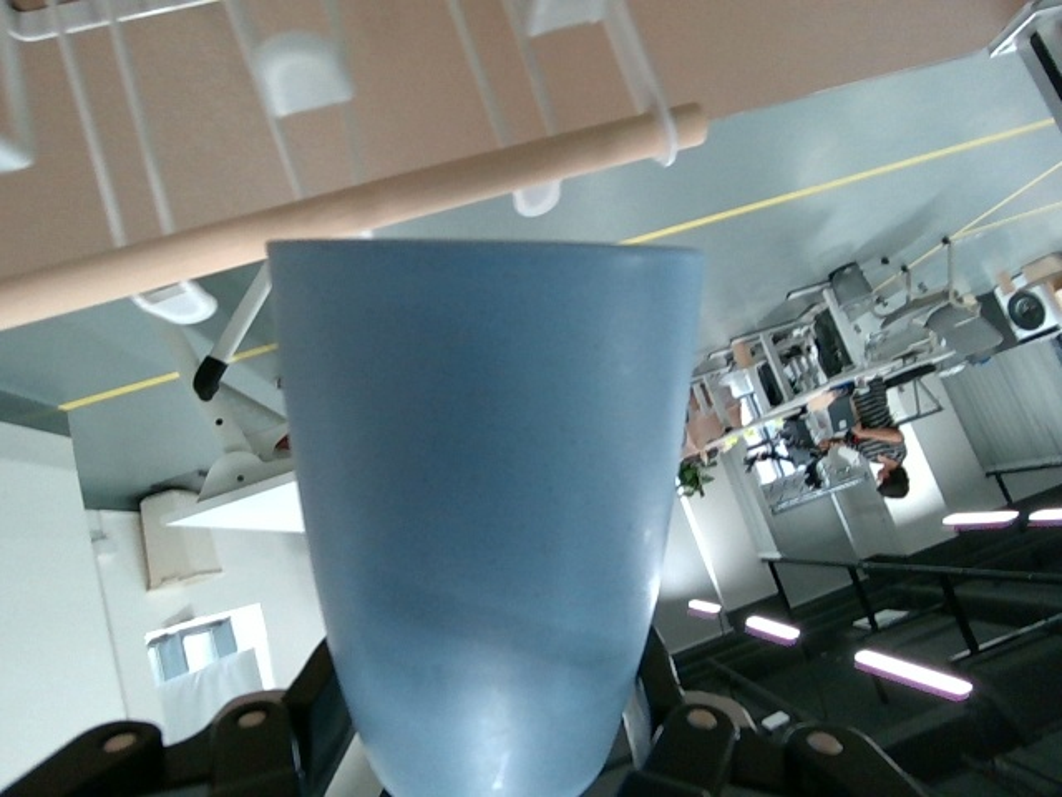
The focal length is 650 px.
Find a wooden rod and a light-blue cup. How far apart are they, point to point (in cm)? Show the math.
Wooden rod: pixel (226, 244), depth: about 18.8 cm
Light-blue cup: pixel (485, 394), depth: about 8.8 cm
Difference across the image: about 9.6 cm
Depth difference = 18.8 - 8.8 = 10.0 cm
Total distance = sqrt(difference across the image^2 + depth difference^2) = sqrt(9.6^2 + 10.0^2) = 13.9 cm
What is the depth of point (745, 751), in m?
0.11
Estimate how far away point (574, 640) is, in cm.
10.9
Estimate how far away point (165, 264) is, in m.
0.19
